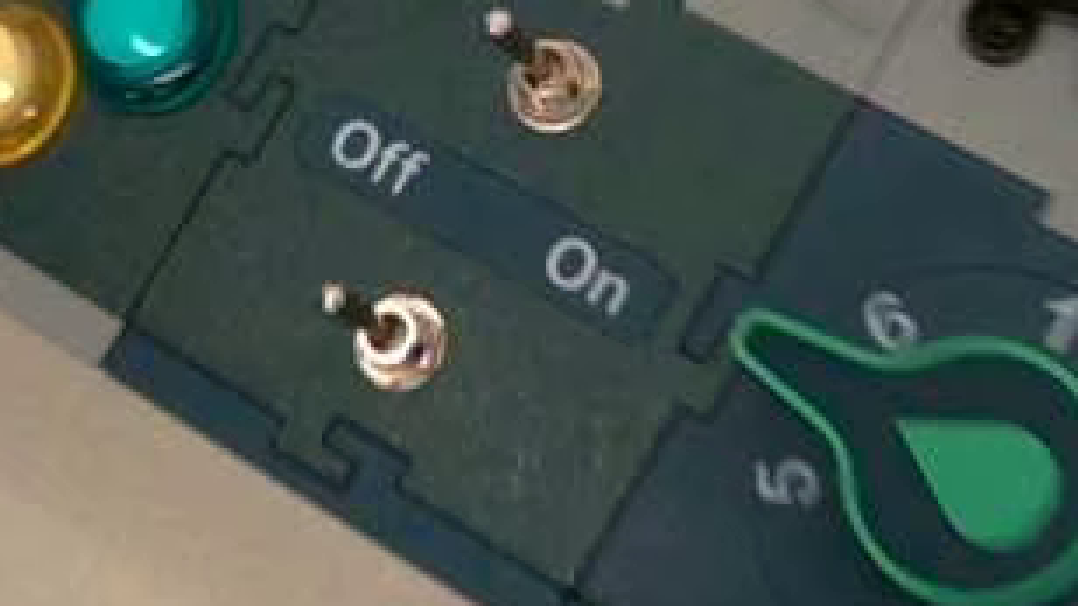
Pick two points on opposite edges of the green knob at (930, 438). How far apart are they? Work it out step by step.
True span ≈ 3.8 cm
Edge pixels: (842, 496), (1053, 358)
Apparent span = sqrt((1053 - 842)^2 + (496 - 358)^2) = 252 px
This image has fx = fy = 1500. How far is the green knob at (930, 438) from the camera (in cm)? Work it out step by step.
Distance from the camera = focal length * true span / apparent span = 1500 * 3.8 / 252 = 22.6 cm
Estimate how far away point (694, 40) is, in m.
0.267
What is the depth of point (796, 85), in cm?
26.3
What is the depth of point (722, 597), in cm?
25.2
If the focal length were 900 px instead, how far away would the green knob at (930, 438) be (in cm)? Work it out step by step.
Distance from the camera = focal length * true span / apparent span = 900 * 3.8 / 252 = 13.6 cm
